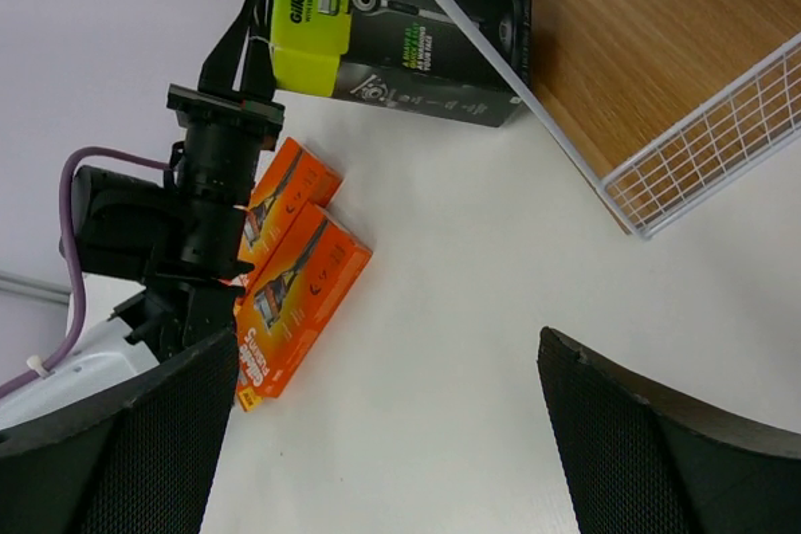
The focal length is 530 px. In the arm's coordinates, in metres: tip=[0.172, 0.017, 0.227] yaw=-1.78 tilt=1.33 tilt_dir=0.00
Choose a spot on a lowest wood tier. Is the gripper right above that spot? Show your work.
Lowest wood tier: pixel (635, 54)
Spot straight below the gripper: (630, 414)
Gap right in the picture ≈ 0.049 m
Gap up in the picture ≈ 0.235 m
Picture right, in the arm's axes = (cos(yaw), sin(yaw)) = (cos(-1.78), sin(-1.78)) = (-0.208, -0.978)
Picture up, in the arm's axes = (-sin(yaw), cos(yaw)) = (0.978, -0.208)
Move = gap right * picture right + gap up * picture up = 0.049 * (-0.208, -0.978) + 0.235 * (0.978, -0.208) = (0.220, -0.097) m
Goal = tip + move = (0.172, 0.017) + (0.220, -0.097) = (0.392, -0.080) m
Length of the move = sqrt(0.220^2 + (-0.097)^2) = 0.240 m
Lined up (within 0.02 m)? 0.240 >= 0.02, so no
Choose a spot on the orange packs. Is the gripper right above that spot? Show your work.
Orange packs: pixel (299, 294)
Spot straight below the gripper: (630, 414)
Gap right in the picture ≈ -0.273 m
Gap up in the picture ≈ 0.131 m
Picture right, in the arm's axes = (cos(yaw), sin(yaw)) = (cos(-1.78), sin(-1.78)) = (-0.208, -0.978)
Picture up, in the arm's axes = (-sin(yaw), cos(yaw)) = (0.978, -0.208)
Move = gap right * picture right + gap up * picture up = -0.273 * (-0.208, -0.978) + 0.131 * (0.978, -0.208) = (0.185, 0.240) m
Goal = tip + move = (0.172, 0.017) + (0.185, 0.240) = (0.357, 0.257) m
Length of the move = sqrt(0.185^2 + 0.240^2) = 0.303 m
Lined up (within 0.02 m)? 0.303 >= 0.02, so no
